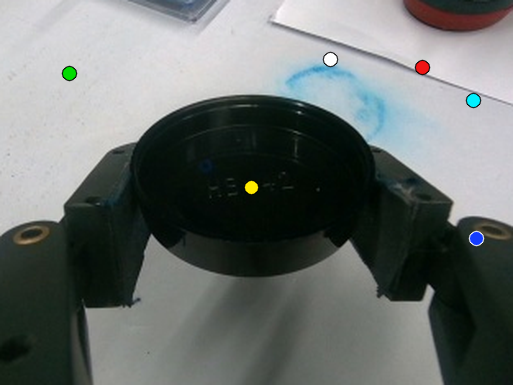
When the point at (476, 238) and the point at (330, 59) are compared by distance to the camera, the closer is the point at (476, 238).
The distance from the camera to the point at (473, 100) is 158 millimetres.
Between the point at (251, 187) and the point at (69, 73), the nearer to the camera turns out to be the point at (251, 187).
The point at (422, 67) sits 167 millimetres from the camera.
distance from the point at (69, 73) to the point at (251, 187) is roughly 147 millimetres
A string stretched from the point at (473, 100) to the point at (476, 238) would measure 117 millimetres.
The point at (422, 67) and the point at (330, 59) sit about 41 millimetres from each other.
